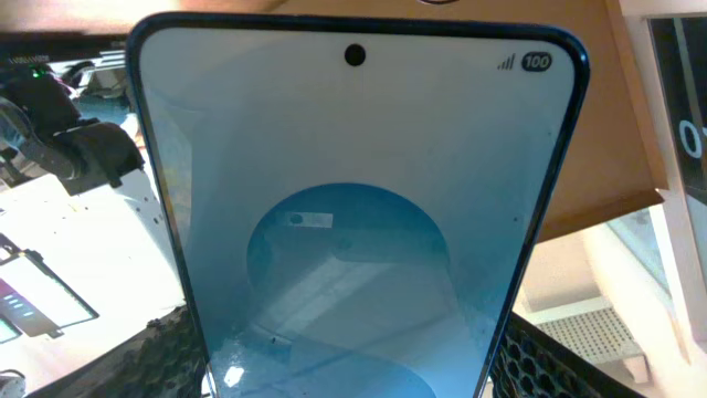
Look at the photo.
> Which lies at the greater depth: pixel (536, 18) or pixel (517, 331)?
pixel (536, 18)
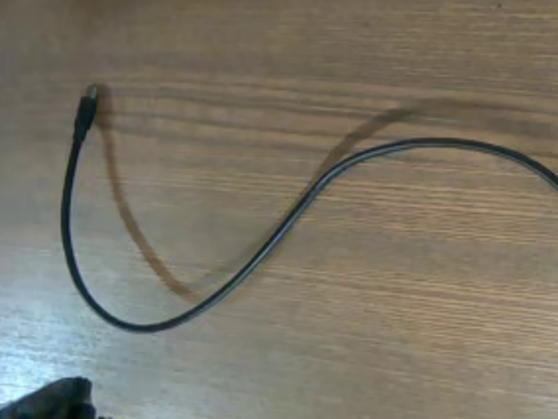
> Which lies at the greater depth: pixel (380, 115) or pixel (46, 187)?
pixel (46, 187)
